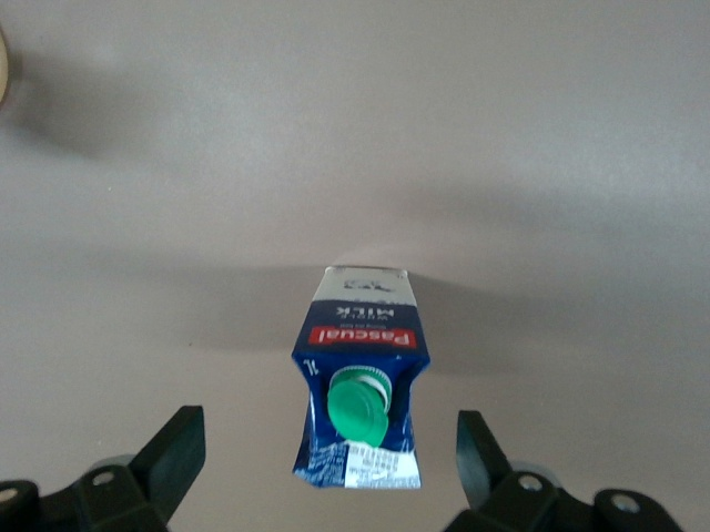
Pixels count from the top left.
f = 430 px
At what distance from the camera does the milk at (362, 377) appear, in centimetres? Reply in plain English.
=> The estimated depth of the milk at (362, 377) from the camera is 20.8 centimetres.
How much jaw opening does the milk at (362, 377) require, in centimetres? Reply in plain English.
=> The milk at (362, 377) is approximately 5.5 centimetres in width.
